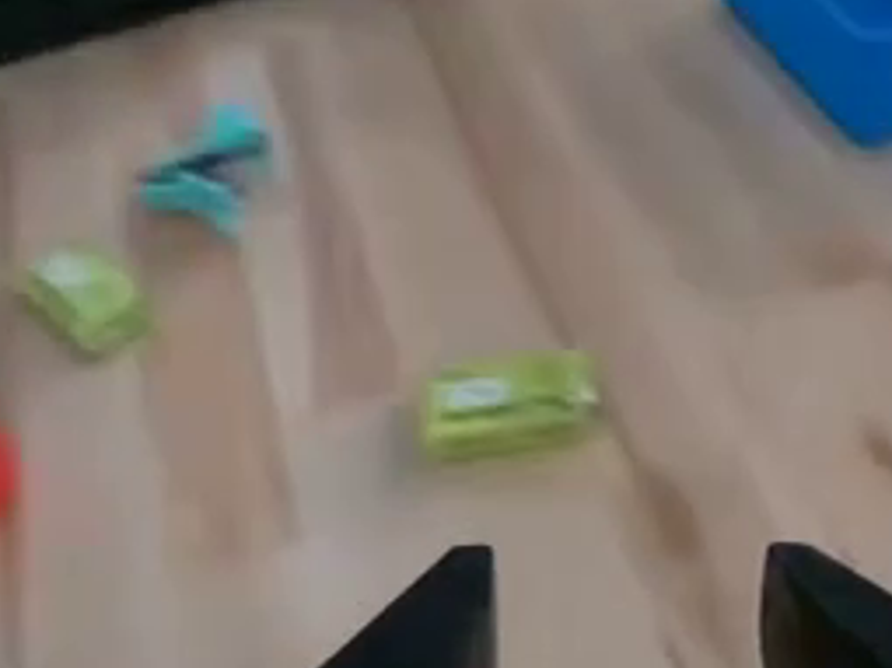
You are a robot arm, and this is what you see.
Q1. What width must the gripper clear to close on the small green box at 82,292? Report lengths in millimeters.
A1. 31 millimeters.

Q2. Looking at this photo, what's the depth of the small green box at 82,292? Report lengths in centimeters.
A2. 40.5 centimeters.

